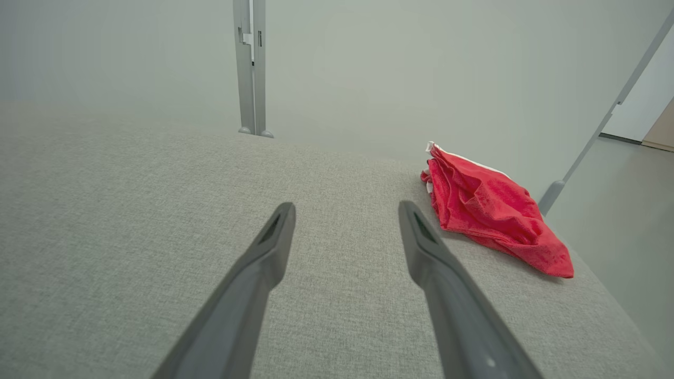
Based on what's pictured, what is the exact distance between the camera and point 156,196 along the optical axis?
26.9 centimetres

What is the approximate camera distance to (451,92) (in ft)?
2.29

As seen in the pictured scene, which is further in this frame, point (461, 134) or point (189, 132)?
point (461, 134)

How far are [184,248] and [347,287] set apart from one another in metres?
0.14

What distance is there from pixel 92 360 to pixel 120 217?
0.13 meters

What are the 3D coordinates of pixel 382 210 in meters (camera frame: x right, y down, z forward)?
(0.056, 0.026, 0.312)

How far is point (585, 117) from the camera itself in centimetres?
70.7

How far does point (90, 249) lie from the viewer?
208 millimetres

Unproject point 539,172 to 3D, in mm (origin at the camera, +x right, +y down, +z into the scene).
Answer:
(646, -50, 809)

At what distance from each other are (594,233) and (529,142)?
49.36 inches

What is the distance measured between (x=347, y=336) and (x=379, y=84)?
65.2cm

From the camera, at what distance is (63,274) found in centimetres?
18.8

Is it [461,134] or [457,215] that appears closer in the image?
[457,215]

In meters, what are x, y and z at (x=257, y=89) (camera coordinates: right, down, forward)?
(-0.219, -0.279, 0.729)

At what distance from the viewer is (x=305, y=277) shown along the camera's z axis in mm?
218

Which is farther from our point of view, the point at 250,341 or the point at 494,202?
the point at 494,202

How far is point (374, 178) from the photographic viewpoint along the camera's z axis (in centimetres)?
37.7

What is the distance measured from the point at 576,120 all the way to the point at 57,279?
1067 millimetres

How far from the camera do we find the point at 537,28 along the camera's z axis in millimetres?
603

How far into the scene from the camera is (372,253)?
251 millimetres

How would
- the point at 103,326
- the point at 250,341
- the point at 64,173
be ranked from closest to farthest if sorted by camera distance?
the point at 250,341, the point at 103,326, the point at 64,173

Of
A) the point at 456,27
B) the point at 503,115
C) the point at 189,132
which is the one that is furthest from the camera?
the point at 503,115

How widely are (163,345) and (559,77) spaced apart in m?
0.94
